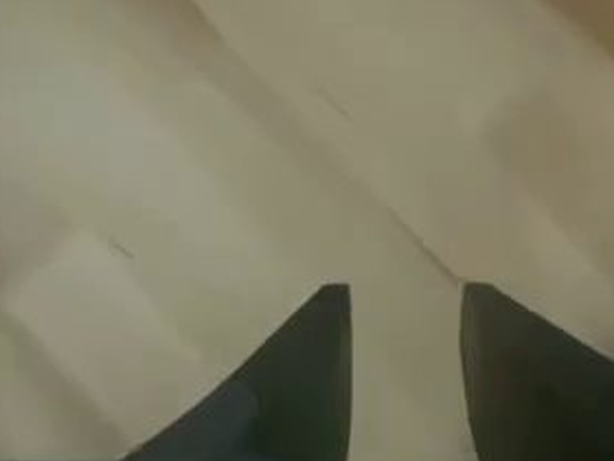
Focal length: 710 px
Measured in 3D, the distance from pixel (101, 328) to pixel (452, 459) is one hundred forty-four millimetres.
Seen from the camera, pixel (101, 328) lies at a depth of two hundred eighty millimetres.
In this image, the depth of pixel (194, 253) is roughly two hundred eighty-three millimetres.
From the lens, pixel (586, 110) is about two hundred ninety millimetres away.
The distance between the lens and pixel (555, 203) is two hundred eighty-seven millimetres.
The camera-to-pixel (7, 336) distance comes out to two hundred seventy-nine millimetres.
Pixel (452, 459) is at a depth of two hundred seventy-eight millimetres.
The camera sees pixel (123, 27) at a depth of two hundred ninety-one millimetres.
